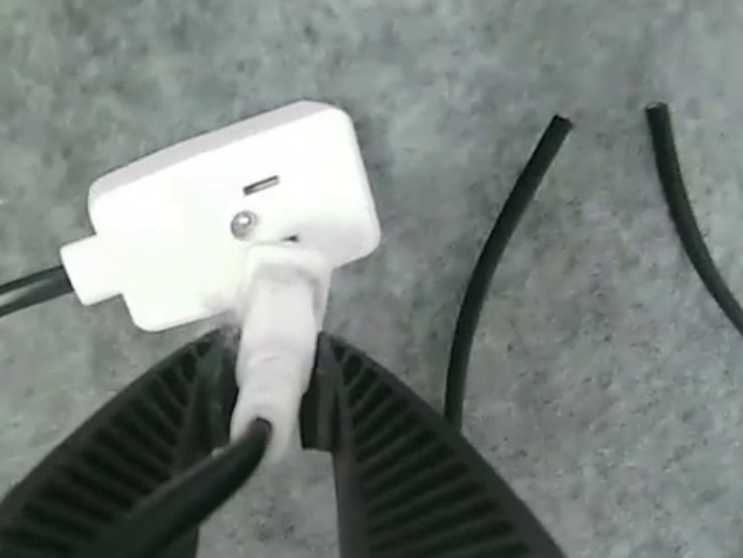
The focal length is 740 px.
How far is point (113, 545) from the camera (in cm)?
7.9
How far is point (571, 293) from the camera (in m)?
0.185
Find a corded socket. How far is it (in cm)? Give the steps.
Pixel: (179, 217)
Edges: (69, 275), (365, 171)
Apparent span = sqrt((365 - 69)^2 + (275 - 171)^2) = 314 px
Physical span ≈ 5.8 cm
Depth = focal length * physical span / apparent span = 740 * 5.8 / 314 = 13.7 cm
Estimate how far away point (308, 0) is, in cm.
14.8
